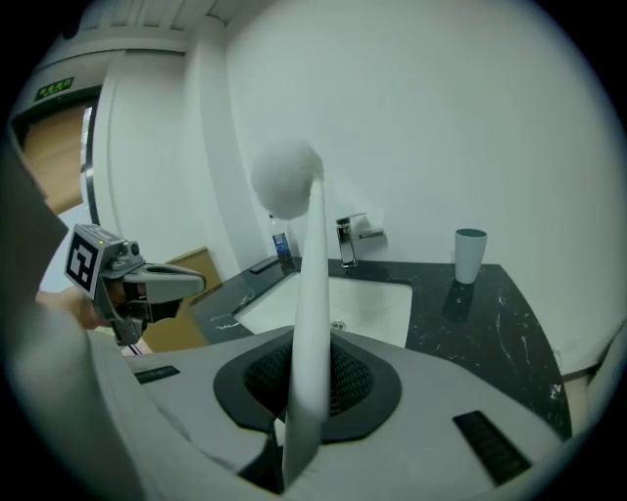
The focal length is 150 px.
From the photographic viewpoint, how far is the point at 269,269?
72.4cm

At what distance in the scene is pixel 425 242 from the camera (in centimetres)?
43.9

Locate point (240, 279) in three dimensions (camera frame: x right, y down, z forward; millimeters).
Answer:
(-361, 148, 685)

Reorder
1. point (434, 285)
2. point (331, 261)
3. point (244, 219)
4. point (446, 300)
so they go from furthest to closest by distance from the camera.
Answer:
point (244, 219)
point (331, 261)
point (434, 285)
point (446, 300)

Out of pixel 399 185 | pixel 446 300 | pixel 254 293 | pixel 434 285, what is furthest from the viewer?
pixel 254 293

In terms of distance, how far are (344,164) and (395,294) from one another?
47.3 centimetres

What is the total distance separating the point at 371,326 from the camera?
324 millimetres

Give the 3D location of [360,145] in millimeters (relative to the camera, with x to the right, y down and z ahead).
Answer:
(163, -365, 442)

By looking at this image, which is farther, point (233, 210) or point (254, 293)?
point (233, 210)

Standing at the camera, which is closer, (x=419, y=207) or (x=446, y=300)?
(x=446, y=300)

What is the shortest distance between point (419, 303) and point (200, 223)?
133.9 centimetres

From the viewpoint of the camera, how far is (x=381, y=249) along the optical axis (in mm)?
538

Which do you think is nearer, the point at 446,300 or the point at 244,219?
the point at 446,300

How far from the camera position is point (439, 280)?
1.183 feet

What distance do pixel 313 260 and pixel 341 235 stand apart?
43.1 cm

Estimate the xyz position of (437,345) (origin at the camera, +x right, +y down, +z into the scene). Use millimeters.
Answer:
(240, 187, 206)

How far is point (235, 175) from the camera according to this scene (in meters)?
0.759

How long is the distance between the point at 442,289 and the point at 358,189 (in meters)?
0.424

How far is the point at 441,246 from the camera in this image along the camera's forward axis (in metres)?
0.411

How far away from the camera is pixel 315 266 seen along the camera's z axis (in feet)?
0.364

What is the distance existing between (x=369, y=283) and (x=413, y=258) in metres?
0.197

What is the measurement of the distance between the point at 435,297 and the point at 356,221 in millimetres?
370

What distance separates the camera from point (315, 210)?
146 mm
